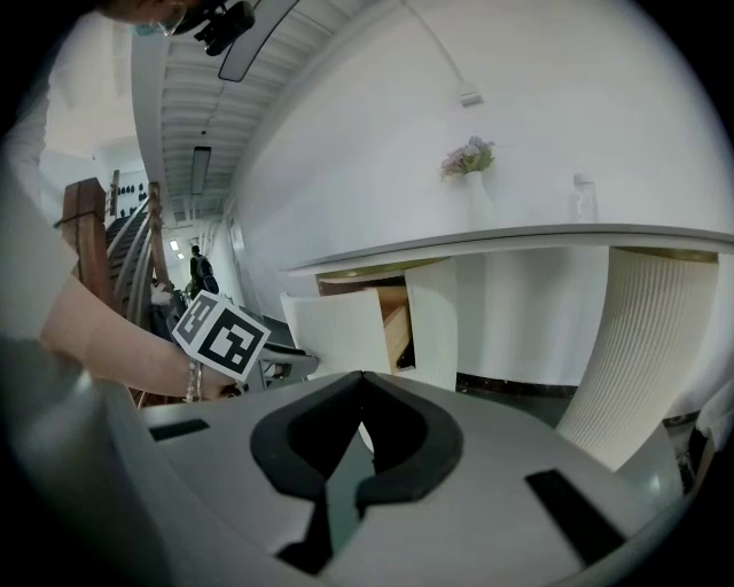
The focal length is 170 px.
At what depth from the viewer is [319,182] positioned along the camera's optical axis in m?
1.05

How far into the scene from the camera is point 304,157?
108.7 centimetres

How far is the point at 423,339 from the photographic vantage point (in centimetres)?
36.3

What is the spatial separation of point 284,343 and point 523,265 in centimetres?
197.7

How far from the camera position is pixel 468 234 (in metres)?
0.18

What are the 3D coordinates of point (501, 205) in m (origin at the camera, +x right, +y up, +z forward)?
(0.493, 0.300, 0.501)

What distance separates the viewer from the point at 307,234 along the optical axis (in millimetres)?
1272

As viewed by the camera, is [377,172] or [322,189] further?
[322,189]

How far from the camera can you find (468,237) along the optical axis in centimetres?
18.5

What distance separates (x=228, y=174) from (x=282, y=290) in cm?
259.6

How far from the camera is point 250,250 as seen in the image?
7.495 feet

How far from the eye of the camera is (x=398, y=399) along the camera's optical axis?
0.245 ft

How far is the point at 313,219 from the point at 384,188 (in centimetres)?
61.7

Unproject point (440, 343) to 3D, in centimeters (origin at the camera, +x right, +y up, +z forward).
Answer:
(18.4, -13.6, 39.6)

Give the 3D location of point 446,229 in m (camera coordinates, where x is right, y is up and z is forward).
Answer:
(0.336, 0.243, 0.667)

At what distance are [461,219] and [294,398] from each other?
2.497 ft

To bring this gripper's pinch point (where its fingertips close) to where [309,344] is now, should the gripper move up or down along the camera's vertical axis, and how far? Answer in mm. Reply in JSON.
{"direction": "down", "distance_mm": 42}

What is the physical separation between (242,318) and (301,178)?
138.9 centimetres

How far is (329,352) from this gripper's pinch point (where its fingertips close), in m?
0.17

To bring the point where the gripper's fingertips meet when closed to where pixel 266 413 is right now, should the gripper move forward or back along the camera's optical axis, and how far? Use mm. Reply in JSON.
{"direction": "back", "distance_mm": 49}

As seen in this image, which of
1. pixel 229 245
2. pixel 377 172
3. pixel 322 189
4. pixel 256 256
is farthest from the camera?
pixel 229 245

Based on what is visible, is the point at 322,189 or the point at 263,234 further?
the point at 263,234

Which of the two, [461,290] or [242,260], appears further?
[242,260]

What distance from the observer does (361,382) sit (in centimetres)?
10.0

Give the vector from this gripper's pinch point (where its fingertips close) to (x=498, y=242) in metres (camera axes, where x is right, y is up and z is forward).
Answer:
(0.168, 0.109, 0.072)

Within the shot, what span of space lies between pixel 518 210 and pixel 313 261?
70.4 centimetres

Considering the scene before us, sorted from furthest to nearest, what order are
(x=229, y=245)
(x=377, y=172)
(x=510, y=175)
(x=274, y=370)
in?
(x=229, y=245) > (x=377, y=172) > (x=510, y=175) > (x=274, y=370)
